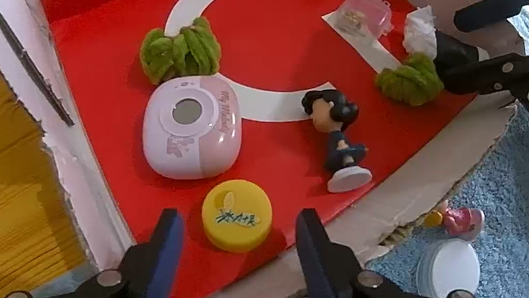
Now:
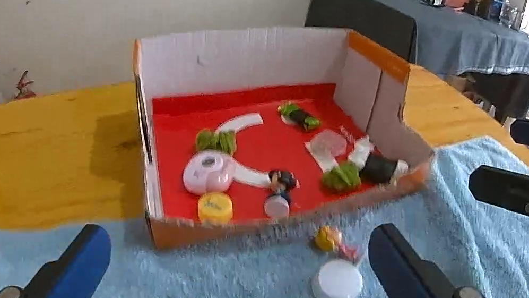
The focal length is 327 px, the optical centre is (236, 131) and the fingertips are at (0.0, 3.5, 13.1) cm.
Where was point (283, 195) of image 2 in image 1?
[347, 144]
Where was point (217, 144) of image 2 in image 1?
[188, 59]
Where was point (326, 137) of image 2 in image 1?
[355, 4]
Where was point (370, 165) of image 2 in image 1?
[438, 53]
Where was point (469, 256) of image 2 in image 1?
out of view
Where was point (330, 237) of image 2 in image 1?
[439, 210]
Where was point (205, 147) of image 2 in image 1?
[166, 72]
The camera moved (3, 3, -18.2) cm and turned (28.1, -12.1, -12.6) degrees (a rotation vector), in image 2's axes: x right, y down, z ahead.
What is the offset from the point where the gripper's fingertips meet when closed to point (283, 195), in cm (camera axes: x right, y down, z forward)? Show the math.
Match in image 1: (347, 144)
Lens distortion: small
With the camera's turn undone = (347, 144) rotated by (-28.1, 12.1, 12.6) degrees = (435, 378)
Parallax in y = 378 - 195 = 183 px
Pixels from centre = 378 - 131 = 247 px
Depth = (focal length × move down - pixels from centre × move ahead) / parallax = (327 × 3 - 247 × (-18.2)) / 183 = (981 - (-4495.4)) / 183 = 5476.4 / 183 = 29.9 cm
Right of the camera ≈ 4.4 cm
Down from the camera ≈ 6.0 cm
Offset = (right, down, depth) - fingertips = (4.4, 6.0, 29.9) - (0.0, 3.5, 13.1) = (4.4, 2.5, 16.8) cm
Between the fingers? no
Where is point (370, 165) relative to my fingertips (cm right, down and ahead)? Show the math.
Match in image 1: (438, 53)
Lens distortion: too large to triangulate
Depth by eye ≈ 32.4 cm
Right of the camera ≈ 14.2 cm
Down from the camera ≈ 3.6 cm
Offset = (right, down, depth) - fingertips = (14.2, 3.6, 32.4) - (0.0, 3.5, 13.1) = (14.2, 0.1, 19.3) cm
Between the fingers? no
